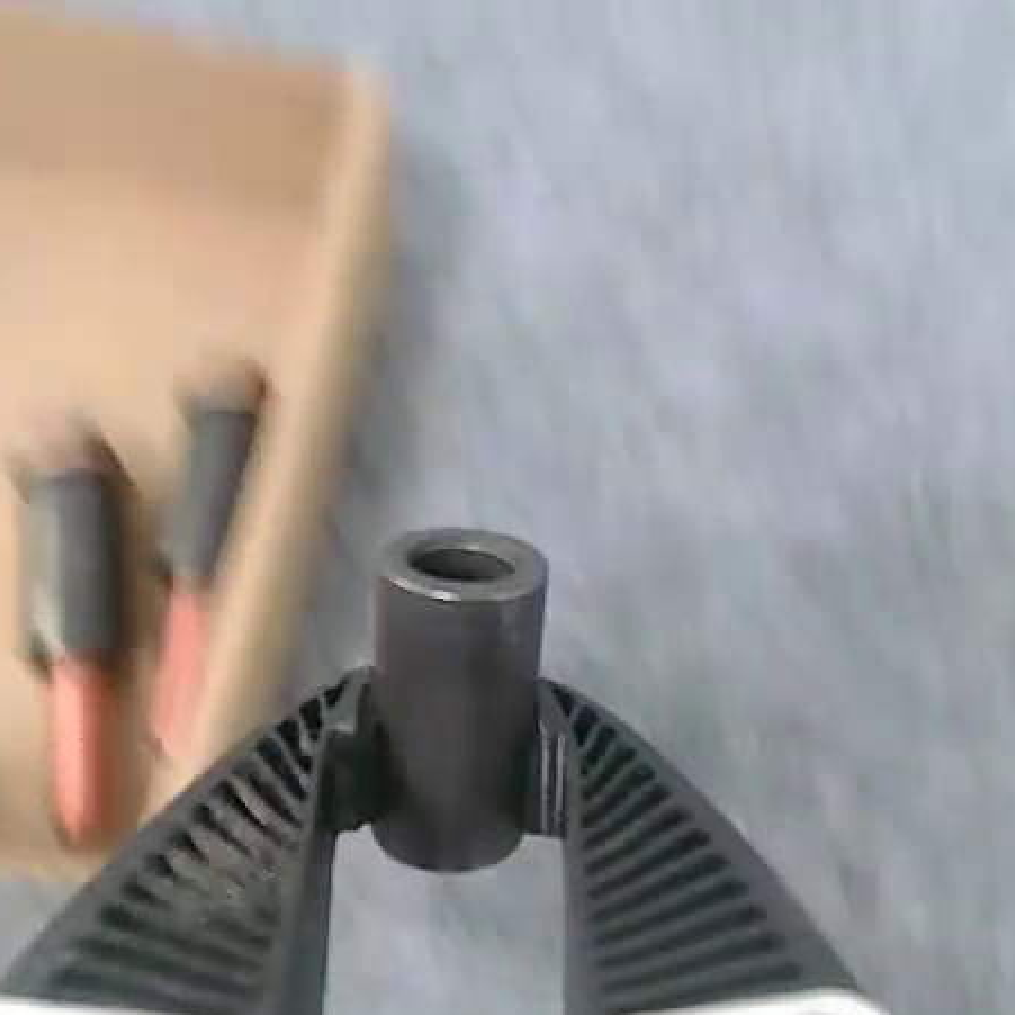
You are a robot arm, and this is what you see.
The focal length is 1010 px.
If you measured the sleeve at [457, 701] with a tape, what would you get along its longest side? approx. 4.0 centimeters
Looking at the sleeve at [457, 701], how wide is it? approx. 1.8 centimeters
